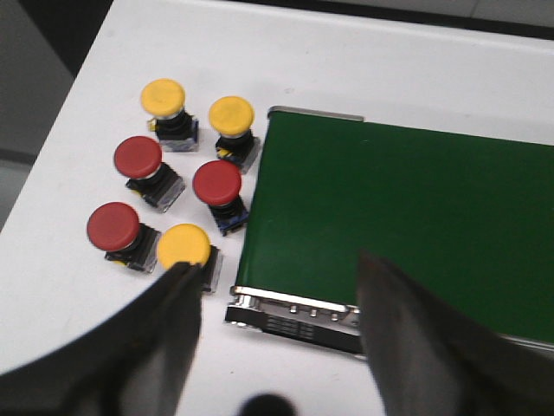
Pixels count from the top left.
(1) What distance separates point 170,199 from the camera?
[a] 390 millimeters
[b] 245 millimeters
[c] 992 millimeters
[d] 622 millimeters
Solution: a
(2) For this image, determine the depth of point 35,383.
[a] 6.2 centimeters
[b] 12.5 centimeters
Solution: a
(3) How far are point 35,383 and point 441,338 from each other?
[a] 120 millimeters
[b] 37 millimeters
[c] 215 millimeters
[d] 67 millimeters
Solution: d
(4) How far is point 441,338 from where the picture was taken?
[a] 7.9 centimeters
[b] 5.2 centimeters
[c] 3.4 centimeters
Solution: a
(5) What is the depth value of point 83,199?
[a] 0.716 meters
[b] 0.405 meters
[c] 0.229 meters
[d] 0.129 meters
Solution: b
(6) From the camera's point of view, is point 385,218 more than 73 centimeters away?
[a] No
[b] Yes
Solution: a
